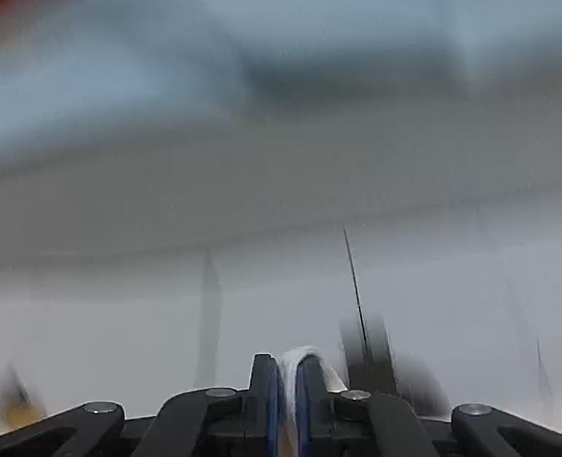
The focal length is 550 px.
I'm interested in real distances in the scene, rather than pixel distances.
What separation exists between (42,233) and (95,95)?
15.6 cm

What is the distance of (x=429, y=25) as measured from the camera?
37.6 cm

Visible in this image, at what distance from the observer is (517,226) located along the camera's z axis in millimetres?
234

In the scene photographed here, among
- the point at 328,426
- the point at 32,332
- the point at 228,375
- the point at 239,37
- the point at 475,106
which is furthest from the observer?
the point at 239,37

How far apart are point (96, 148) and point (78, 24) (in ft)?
0.514

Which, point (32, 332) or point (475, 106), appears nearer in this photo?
point (32, 332)

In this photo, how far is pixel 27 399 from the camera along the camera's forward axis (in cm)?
20.7

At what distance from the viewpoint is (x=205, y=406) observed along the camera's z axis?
0.099 metres

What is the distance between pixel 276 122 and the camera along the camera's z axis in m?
0.335

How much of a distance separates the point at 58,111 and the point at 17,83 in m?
0.066

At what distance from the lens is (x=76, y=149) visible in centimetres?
35.9

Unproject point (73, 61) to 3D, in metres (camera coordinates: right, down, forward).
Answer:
(-0.173, -0.139, 0.426)

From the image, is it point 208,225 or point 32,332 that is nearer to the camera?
point 32,332

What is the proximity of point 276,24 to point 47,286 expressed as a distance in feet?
0.799

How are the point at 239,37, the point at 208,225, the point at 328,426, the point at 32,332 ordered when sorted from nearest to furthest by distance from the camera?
1. the point at 328,426
2. the point at 32,332
3. the point at 208,225
4. the point at 239,37

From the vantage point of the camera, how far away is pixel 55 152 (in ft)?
1.188

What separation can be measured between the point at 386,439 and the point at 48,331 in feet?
0.638

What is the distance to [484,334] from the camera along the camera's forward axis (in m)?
0.197

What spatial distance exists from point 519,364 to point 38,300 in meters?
0.215

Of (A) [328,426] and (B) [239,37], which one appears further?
(B) [239,37]

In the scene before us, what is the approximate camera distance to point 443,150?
0.285 m

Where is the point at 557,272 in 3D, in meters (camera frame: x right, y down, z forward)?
(0.115, 0.018, 0.210)

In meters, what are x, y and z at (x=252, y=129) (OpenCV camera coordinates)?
(-0.017, -0.060, 0.334)
